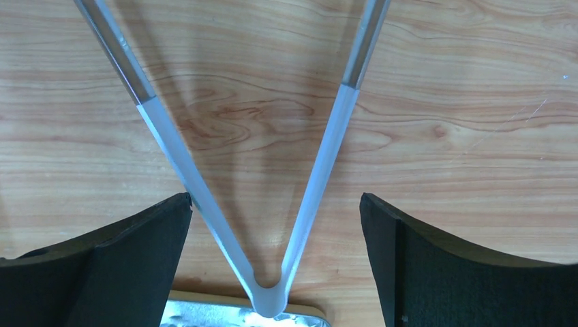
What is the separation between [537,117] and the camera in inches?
7.27

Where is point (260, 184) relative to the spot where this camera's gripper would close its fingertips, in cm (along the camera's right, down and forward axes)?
(-1.0, -0.6, 2.7)

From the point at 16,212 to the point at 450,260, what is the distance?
0.213 metres

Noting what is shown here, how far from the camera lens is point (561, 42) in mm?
170

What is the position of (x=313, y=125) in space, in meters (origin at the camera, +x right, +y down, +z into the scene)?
(0.016, -0.021, 0.168)

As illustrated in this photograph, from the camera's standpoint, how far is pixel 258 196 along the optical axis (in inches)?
7.03

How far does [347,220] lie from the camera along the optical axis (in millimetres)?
192

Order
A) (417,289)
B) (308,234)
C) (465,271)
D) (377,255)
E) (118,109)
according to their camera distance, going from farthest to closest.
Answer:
(308,234), (118,109), (377,255), (417,289), (465,271)

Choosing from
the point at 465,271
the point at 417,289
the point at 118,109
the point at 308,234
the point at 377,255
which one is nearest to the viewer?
the point at 465,271

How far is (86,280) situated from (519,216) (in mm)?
258

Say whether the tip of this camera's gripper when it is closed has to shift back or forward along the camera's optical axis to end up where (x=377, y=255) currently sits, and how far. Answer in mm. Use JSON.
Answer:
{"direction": "back", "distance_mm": 25}

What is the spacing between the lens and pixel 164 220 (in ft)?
0.389

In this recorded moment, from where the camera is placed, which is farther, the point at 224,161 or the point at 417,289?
the point at 224,161

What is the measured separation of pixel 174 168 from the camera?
0.515 ft

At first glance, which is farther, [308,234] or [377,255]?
[308,234]

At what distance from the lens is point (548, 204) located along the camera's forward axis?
209mm

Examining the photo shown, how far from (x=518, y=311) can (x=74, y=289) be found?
0.094m

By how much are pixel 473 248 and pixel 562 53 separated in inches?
6.65

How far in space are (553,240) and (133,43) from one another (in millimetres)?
313

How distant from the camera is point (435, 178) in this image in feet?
0.624

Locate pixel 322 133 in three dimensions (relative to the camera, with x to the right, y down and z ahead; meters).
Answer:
(0.021, -0.017, 0.170)

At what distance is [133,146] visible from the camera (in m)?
0.159

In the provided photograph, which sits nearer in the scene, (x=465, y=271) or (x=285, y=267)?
(x=465, y=271)

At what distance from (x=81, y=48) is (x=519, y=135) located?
0.843ft

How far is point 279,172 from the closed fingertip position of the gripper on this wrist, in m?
0.029

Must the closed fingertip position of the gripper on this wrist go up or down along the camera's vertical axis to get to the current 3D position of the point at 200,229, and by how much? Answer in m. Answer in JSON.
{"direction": "down", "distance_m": 0.022}

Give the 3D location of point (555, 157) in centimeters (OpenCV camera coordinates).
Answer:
(18.2, -0.3, 19.6)
